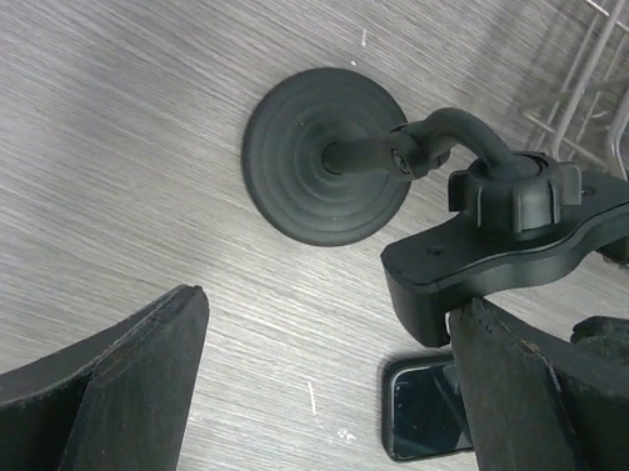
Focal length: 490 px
The scene depth at the spot at (173, 10) is 29 cm.
The spot at (115, 302) lies at roughly 30 cm from the camera.
In camera coordinates, the spot at (614, 449) has a depth of 6 cm.
The spot at (548, 349) appears at a camera distance of 9 cm.
The camera is separated from the spot at (285, 174) by 30 cm.
